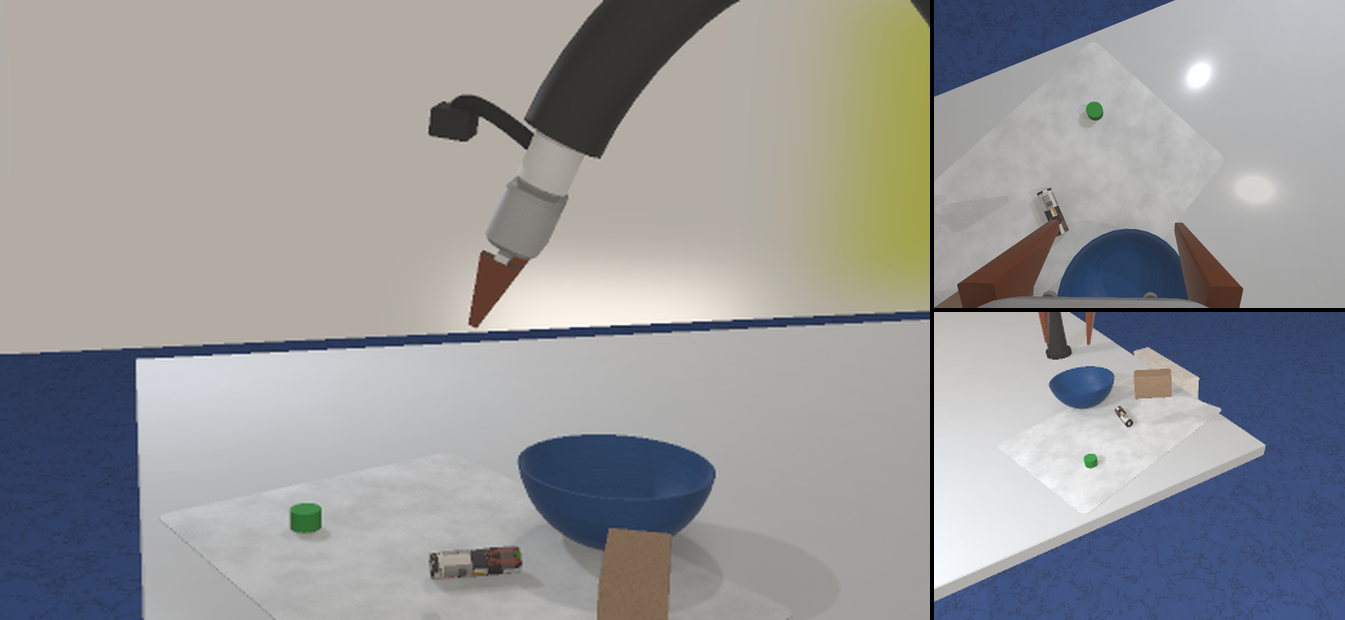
Prompt: what is distance of the battery at (1052, 209) to the camera
Answer in a sentence.
Response: It's about 11.5 in away.

Prompt: What is the depth value of the cap at (1095, 110)? Tell me briefly.
Response: Close to 12.7 in.

Prompt: Which of the bowl at (1125, 267) and pixel (1198, 55) is at the greater distance from the camera? Answer in a sentence.
Response: My answer is pixel (1198, 55).

Prompt: Pixel (1316, 38) vs pixel (1040, 59): how much deeper into the scene is the first? Answer in a sentence.
Response: Pixel (1316, 38) is farther by 3.1 in.

Prompt: Give me the depth of pixel (1217, 162). Tell me briefly.
Response: 14.0 in, roughly.

Prompt: How far would I have to move to get from the battery at (1052, 209) to the cap at (1095, 110) in a straight line? Tell me briefly.
Response: ~6.4 in

Prompt: Give me the range from the camera to pixel (1195, 212). Answer in a sentence.
Response: The depth is 13.3 in.

